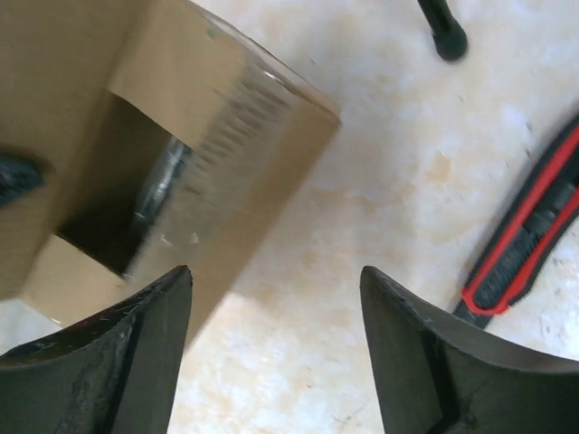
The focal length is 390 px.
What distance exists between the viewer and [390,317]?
111mm

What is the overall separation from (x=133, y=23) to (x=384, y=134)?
0.177 meters

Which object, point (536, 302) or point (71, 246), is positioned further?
point (536, 302)

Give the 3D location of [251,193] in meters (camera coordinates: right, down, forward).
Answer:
(-0.016, -0.010, 0.167)

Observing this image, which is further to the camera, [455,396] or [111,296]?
[111,296]

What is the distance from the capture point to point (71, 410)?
0.212ft

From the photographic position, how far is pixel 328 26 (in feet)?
0.972

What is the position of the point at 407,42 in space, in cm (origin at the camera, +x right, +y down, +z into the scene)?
(8.2, -12.1, 27.2)

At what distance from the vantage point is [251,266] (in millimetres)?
319

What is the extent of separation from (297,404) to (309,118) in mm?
229

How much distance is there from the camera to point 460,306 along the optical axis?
9.55 inches

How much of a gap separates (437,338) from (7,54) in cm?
17.1

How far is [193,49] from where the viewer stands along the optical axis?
15.9cm

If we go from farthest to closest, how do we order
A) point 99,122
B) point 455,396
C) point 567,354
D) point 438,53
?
point 438,53 > point 567,354 > point 99,122 > point 455,396

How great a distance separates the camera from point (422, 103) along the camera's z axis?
26.7 centimetres

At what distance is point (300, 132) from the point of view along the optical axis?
167 millimetres

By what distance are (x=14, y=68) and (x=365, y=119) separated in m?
0.210

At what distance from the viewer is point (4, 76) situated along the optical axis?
5.72 inches

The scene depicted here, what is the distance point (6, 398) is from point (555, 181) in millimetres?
257

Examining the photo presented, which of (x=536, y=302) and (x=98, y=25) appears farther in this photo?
(x=536, y=302)

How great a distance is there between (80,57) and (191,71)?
0.152 feet

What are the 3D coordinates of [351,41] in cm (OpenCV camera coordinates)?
(4.6, -13.0, 28.9)

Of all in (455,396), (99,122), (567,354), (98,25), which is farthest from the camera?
(567,354)
